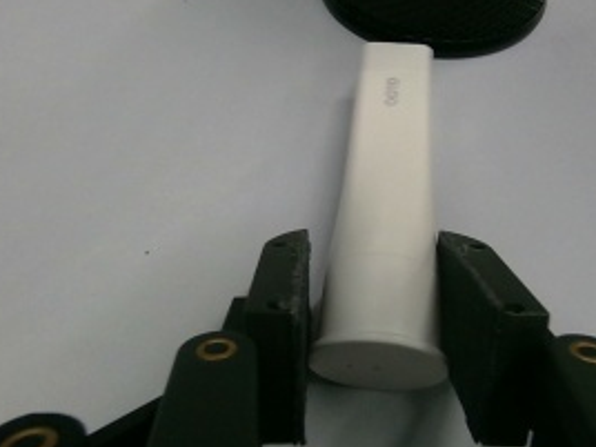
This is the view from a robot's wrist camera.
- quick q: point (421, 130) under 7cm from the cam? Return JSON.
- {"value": false}
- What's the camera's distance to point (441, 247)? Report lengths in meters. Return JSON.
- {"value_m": 0.088}
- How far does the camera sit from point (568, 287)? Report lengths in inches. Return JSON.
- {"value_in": 4.5}
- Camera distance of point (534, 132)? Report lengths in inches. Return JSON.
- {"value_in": 5.6}
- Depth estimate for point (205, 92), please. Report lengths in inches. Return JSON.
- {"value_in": 6.1}
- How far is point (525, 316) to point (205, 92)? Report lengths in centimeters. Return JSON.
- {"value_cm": 12.2}
